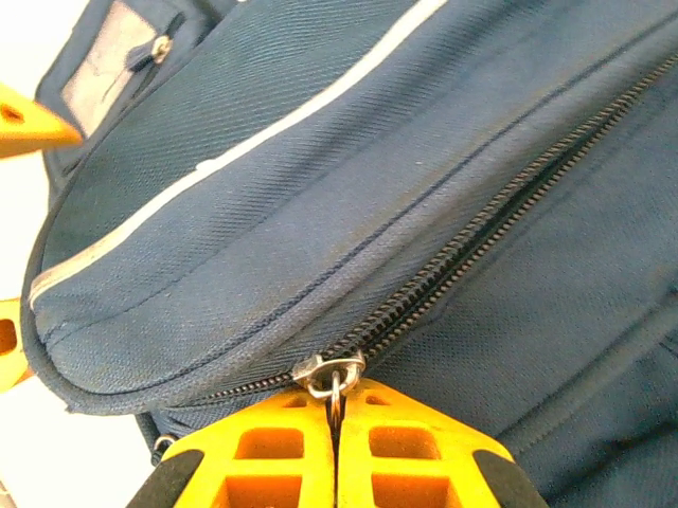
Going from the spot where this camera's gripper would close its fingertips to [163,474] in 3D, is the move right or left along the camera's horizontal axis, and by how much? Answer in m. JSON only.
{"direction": "left", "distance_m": 0.025}

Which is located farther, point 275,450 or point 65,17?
point 65,17

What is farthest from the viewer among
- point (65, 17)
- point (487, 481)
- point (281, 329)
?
point (65, 17)

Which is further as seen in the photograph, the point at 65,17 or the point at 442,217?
the point at 65,17

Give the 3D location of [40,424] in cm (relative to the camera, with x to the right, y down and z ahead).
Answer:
(-22.4, 13.2, 31.3)

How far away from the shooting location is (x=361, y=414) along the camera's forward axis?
7.5 centimetres

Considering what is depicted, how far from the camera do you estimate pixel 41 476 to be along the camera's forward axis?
0.30 m

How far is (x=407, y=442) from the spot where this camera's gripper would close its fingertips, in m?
0.02

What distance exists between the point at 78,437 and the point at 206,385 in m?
0.28

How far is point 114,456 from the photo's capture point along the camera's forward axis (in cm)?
27.4

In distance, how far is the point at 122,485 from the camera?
0.26 metres

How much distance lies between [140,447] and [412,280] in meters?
0.26

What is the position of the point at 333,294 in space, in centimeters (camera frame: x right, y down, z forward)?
(-0.1, 0.8, 7.9)

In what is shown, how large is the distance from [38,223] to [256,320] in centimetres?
40.7

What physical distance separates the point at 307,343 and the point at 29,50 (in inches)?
24.43

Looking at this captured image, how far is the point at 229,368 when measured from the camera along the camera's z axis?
0.08 m

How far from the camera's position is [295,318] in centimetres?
7.9

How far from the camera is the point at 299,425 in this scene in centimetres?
7.2

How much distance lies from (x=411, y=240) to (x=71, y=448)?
1.071ft

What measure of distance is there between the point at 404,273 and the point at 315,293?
17mm

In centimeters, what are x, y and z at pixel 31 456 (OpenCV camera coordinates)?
(-22.8, 15.3, 30.9)

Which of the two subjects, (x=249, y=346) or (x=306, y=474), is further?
(x=249, y=346)

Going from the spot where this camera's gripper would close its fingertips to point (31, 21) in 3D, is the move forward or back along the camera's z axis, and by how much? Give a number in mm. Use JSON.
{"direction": "forward", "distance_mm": 407}

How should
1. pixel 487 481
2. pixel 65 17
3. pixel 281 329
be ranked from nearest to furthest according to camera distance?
pixel 487 481, pixel 281 329, pixel 65 17

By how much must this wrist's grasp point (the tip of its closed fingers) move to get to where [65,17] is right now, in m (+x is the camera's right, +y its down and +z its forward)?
(-0.315, -0.305, 0.386)

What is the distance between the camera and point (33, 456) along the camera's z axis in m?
0.31

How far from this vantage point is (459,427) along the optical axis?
0.07 m
